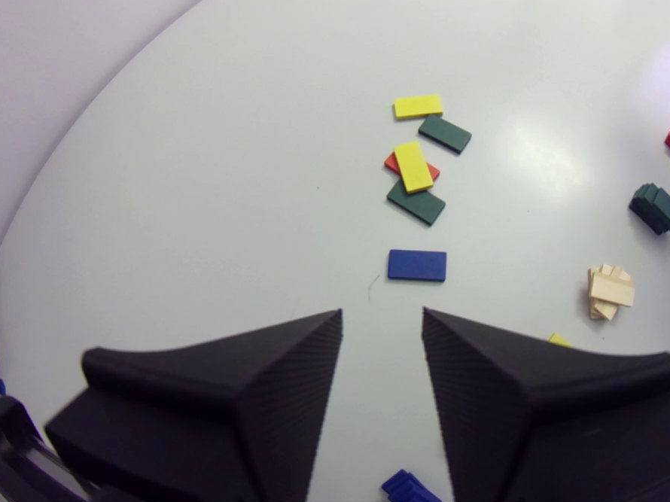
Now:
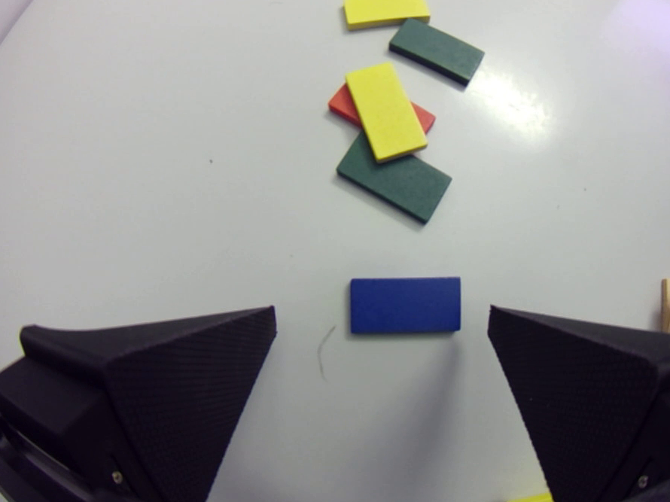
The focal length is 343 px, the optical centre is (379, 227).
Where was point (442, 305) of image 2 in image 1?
[437, 266]
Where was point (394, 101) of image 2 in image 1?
[417, 162]
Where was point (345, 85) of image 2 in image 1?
[393, 152]
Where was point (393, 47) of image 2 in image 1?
[420, 131]
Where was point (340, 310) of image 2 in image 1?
[382, 266]
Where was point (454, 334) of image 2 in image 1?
[443, 282]
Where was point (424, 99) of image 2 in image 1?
[435, 161]
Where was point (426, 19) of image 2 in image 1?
[440, 114]
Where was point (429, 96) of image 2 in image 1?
[437, 159]
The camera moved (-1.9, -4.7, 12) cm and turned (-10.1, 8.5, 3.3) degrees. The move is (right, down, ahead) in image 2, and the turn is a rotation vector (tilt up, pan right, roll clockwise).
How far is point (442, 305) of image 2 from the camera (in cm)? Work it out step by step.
Match in image 1: (437, 266)
Lens distortion: small
Corrected for the turn = (437, 266) rotated by (10.1, -8.5, -3.3) degrees = (386, 203)
Shift in y = 203 − 305 = -102 px
Pixels from centre = 203 − 227 = -24 px
Depth = (focal length × move down − pixels from centre × move ahead) / shift = (343 × (-4.7) − (-24) × 12) / (-102) = (-1612.1 − (-288)) / (-102) = -1324.1 / (-102) = 13.0 cm
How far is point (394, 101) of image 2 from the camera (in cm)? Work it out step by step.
Match in image 1: (417, 162)
Lens distortion: small
Corrected for the turn = (417, 162) rotated by (10.1, -8.5, -3.3) degrees = (361, 96)
Shift in x = 361 − 394 = -33 px
Pixels from centre = 361 − 379 = -18 px
Depth = (focal length × move right − pixels from centre × move ahead) / shift = (343 × (-1.9) − (-18) × 12) / (-33) = (-651.7 − (-216)) / (-33) = -435.7 / (-33) = 13.2 cm
